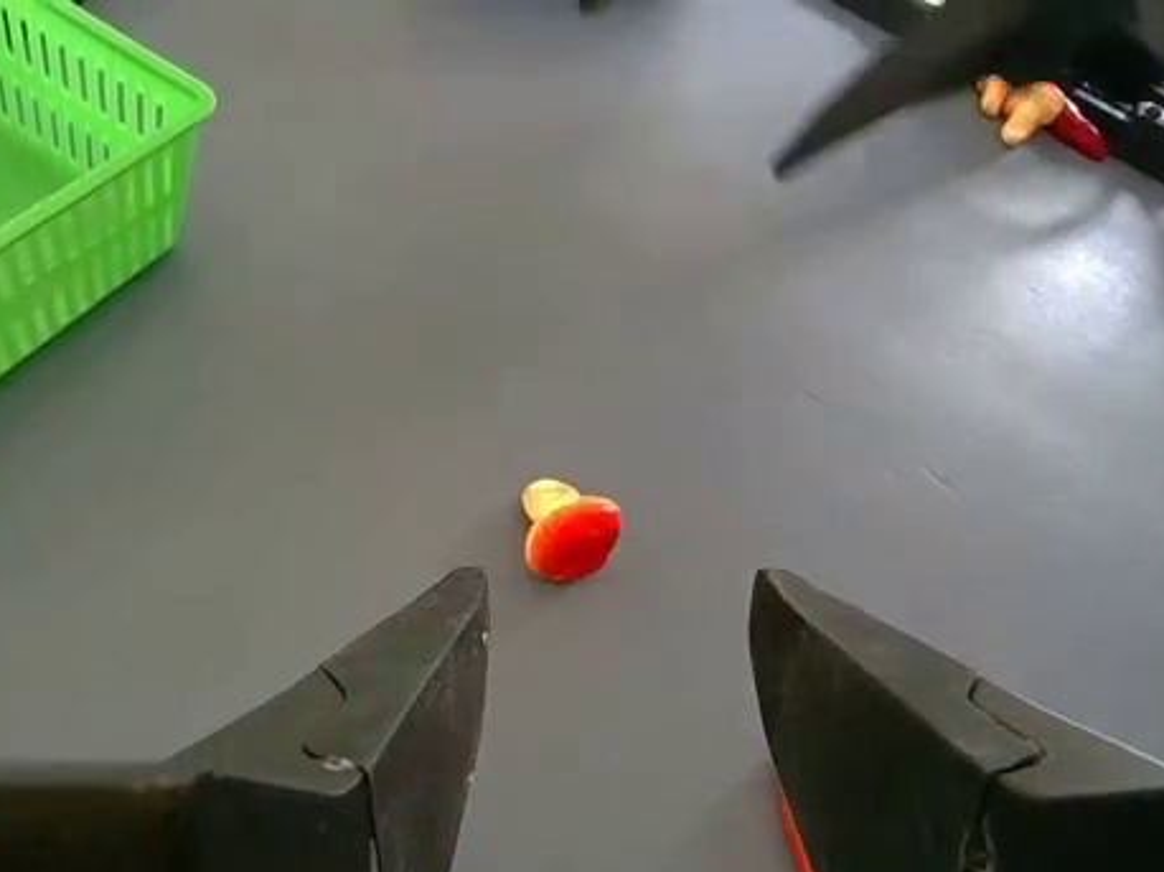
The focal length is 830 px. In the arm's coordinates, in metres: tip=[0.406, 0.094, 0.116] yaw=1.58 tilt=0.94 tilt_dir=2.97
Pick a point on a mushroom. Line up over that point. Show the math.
Mushroom: pixel (575, 519)
Spot straight below the gripper: (473, 793)
Error right in the image ≈ 0.021 m
Error up in the image ≈ 0.067 m
Image right, in the arm's axes = (cos(yaw), sin(yaw)) = (cos(1.58), sin(1.58)) = (-0.009, 1.000)
Image up, in the arm's axes = (-sin(yaw), cos(yaw)) = (-1.000, -0.009)
Move = error right · image right + error up · image up = 0.021 · (-0.009, 1.000) + 0.067 · (-1.000, -0.009) = (-0.067, 0.020) m
New position = tip + move = (0.406, 0.094) + (-0.067, 0.020) = (0.339, 0.114) m
Distance to move = √((-0.067)² + 0.020²) = 0.070 m
Lined up already (within 0.02 m)? 0.070 ≥ 0.02, so no
